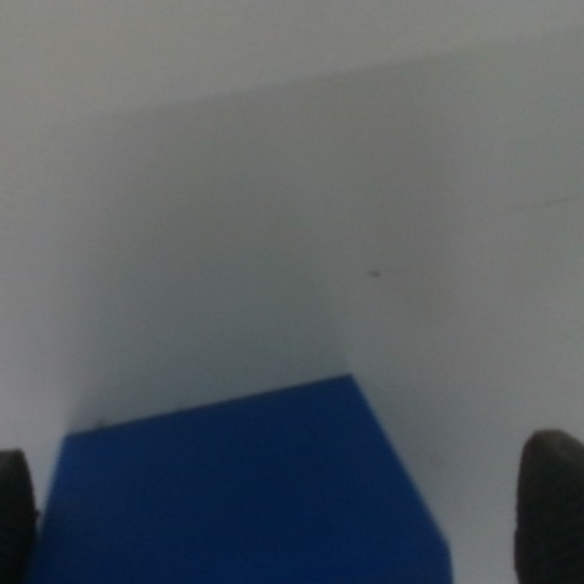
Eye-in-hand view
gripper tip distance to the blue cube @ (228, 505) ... 8 mm.
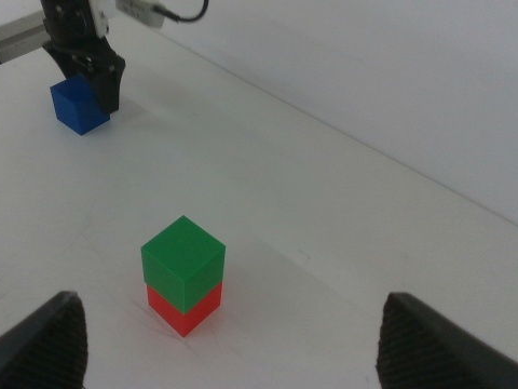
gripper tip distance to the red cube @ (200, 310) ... 344 mm.
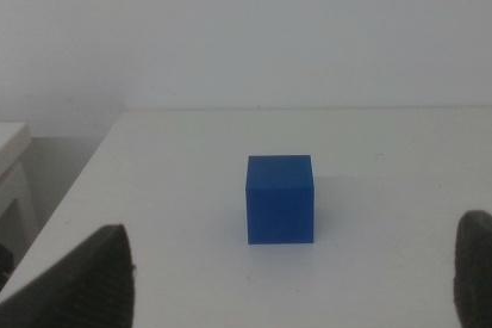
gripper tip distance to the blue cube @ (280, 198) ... 284 mm.
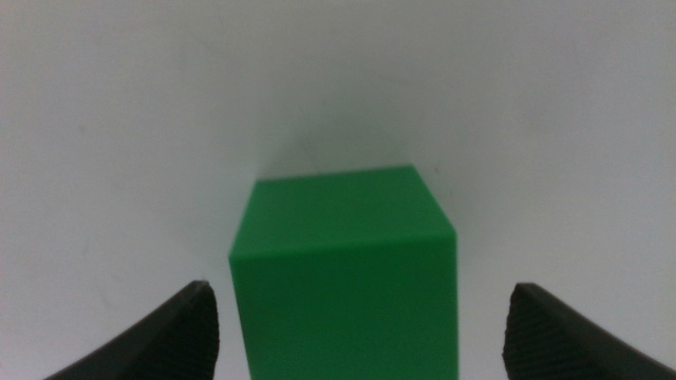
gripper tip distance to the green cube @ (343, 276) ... 21 mm.
